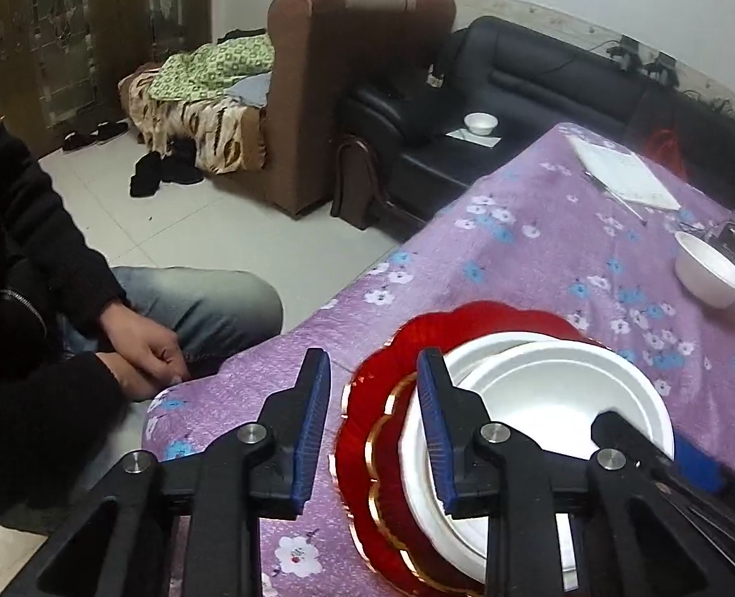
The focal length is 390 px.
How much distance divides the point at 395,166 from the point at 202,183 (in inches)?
38.74

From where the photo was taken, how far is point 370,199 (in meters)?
1.44

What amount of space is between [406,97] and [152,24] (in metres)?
2.31

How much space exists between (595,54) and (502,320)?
1.62m

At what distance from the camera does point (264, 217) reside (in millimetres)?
1547

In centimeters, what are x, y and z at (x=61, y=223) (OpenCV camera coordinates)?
(-36.5, -7.7, 35.2)

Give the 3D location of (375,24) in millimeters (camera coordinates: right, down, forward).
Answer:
(26, -963, 1137)

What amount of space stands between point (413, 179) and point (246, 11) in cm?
225.6

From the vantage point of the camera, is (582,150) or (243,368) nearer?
(243,368)

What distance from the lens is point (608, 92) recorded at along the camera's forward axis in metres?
1.14

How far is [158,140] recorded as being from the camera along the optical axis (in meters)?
1.73

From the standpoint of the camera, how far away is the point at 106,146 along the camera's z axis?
1921 millimetres

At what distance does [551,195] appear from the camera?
439 mm

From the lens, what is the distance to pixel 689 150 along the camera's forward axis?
1.05 metres

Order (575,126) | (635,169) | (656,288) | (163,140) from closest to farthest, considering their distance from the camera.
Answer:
(656,288) → (635,169) → (575,126) → (163,140)

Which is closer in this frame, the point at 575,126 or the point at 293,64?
the point at 575,126

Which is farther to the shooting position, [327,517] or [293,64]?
[293,64]

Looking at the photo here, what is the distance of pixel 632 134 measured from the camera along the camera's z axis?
3.719ft

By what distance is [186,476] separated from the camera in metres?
0.07

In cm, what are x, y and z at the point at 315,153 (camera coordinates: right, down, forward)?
(-19.3, -53.3, 136.5)

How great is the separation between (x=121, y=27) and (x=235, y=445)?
10.236 feet

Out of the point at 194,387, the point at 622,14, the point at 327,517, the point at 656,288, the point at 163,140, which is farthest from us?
the point at 163,140

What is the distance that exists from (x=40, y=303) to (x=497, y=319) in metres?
0.44
